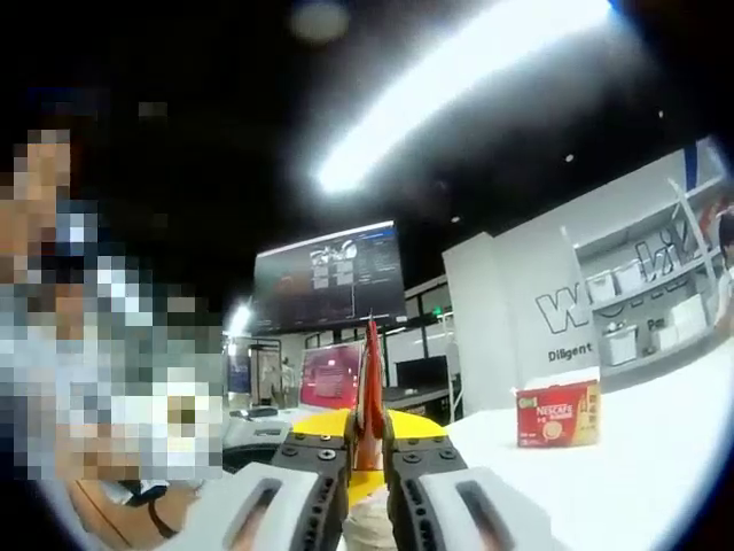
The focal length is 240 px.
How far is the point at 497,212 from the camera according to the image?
2.446 meters

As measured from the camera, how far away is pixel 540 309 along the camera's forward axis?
225.8 cm

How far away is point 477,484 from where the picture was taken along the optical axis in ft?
0.156

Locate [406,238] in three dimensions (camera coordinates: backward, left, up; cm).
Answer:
(-295.5, -47.3, 75.0)

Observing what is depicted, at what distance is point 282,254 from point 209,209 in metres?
1.934

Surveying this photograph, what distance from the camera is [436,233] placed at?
2.858m

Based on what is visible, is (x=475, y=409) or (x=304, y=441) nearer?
(x=304, y=441)

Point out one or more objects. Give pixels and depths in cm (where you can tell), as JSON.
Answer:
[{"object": "pouch", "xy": [371, 379]}, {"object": "table", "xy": [642, 459]}, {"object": "red Nescafe box", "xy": [560, 416], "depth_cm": 40.2}, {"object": "monitor", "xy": [332, 276], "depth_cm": 82.8}]

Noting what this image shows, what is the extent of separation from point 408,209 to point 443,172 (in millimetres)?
592

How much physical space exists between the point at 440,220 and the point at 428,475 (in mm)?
2864

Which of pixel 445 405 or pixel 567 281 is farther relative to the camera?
pixel 445 405

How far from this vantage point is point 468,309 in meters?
2.785

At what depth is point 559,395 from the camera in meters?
0.422

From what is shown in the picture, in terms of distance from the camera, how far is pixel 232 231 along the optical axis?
7.997 ft

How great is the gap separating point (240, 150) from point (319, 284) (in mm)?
1618

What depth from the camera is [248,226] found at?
242.4 cm

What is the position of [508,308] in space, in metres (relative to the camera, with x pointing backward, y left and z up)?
(-2.539, -1.655, -0.119)

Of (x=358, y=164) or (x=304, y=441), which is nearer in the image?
(x=304, y=441)
